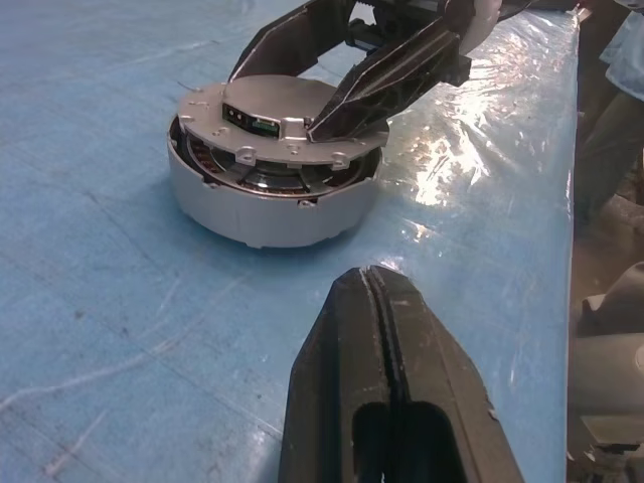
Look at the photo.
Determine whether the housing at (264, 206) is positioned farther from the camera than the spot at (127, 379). yep
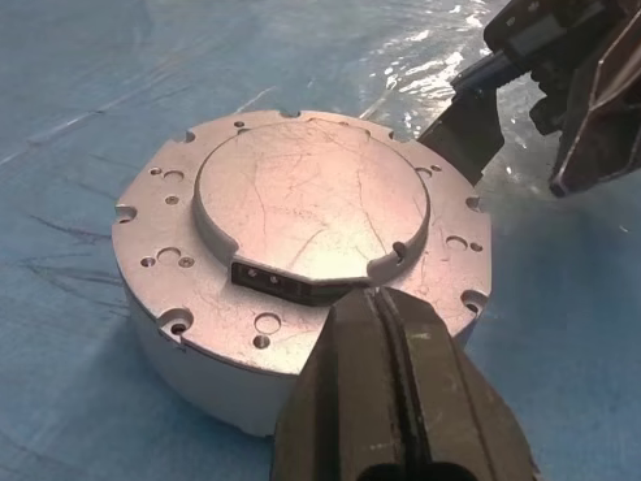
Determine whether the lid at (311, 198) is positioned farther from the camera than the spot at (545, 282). nope
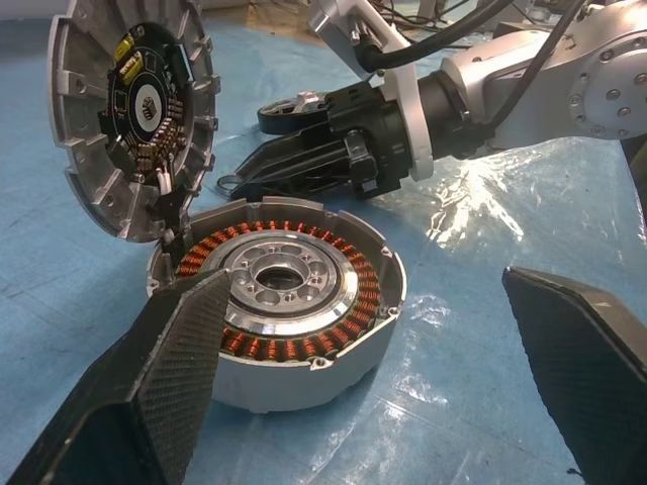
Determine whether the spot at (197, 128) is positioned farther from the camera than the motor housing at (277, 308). yep
